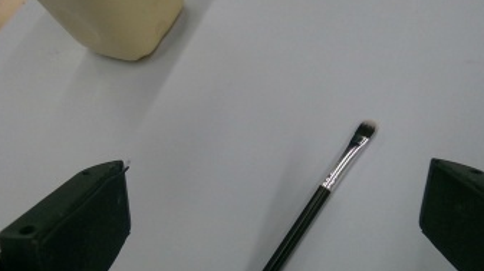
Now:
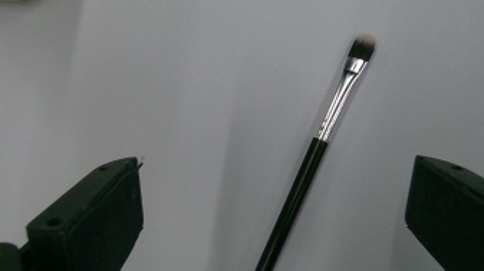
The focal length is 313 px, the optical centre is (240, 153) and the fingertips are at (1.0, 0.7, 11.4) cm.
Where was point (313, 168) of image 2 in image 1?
[315, 209]
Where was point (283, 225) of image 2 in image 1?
[282, 252]
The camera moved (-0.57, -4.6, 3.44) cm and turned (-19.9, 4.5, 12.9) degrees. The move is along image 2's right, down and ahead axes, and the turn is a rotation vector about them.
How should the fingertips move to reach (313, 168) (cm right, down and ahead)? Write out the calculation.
Match in image 1: (315, 209)
Lens distortion: small
Corrected for the turn = (315, 209) rotated by (19.9, -4.5, -12.9) degrees = (288, 85)
Shift in y = 85 − 168 = -83 px
Pixels from centre = 85 − 153 = -68 px
Depth = (focal length × move down − pixels from centre × move ahead) / shift = (313 × (-4.6) − (-68) × 3.44) / (-83) = (-1439.8 − (-233.92)) / (-83) = -1205.88 / (-83) = 14.5 cm
Right of the camera = (x − centre x) × depth / focal length = (313 − 240) × 14.5 / 313 = 3.4 cm
Down from the camera = (y − centre y) × depth / focal length = (168 − 153) × 14.5 / 313 = 0.7 cm
Offset = (right, down, depth) − fingertips = (3.4, 0.7, 14.5) − (1.0, 0.7, 11.4) = (2.4, 0.0, 3.1) cm
Between the fingers? no
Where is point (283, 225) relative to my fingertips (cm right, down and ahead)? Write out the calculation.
Match in image 1: (282, 252)
Lens distortion: small
Corrected for the turn = (282, 252) rotated by (19.9, -4.5, -12.9) degrees = (264, 132)
Shift in y = 132 − 225 = -93 px
Pixels from centre = 132 − 153 = -21 px
Depth = (focal length × move down − pixels from centre × move ahead) / shift = (313 × (-4.6) − (-21) × 3.44) / (-93) = (-1439.8 − (-72.24)) / (-93) = -1367.56 / (-93) = 14.7 cm
Right of the camera = (x − centre x) × depth / focal length = (283 − 240) × 14.7 / 313 = 2.0 cm
Down from the camera = (y − centre y) × depth / focal length = (225 − 153) × 14.7 / 313 = 3.4 cm
Offset = (right, down, depth) − fingertips = (2.0, 3.4, 14.7) − (1.0, 0.7, 11.4) = (1.0, 2.7, 3.3) cm
Between the fingers? no
